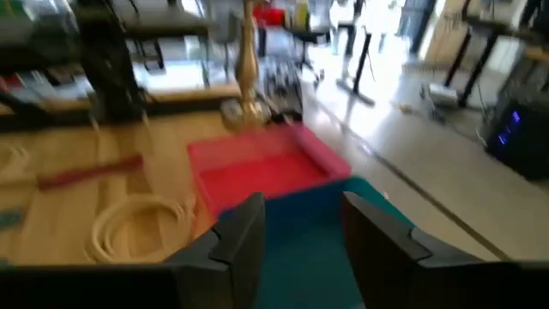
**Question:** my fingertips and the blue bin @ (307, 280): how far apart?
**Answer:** I estimate 308 mm.

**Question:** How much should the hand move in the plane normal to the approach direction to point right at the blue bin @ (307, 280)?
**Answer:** The gripper should go 26 mm to the right and 236 mm down.

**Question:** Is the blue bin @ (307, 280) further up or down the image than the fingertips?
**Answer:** In the image, the blue bin @ (307, 280) appears further down.

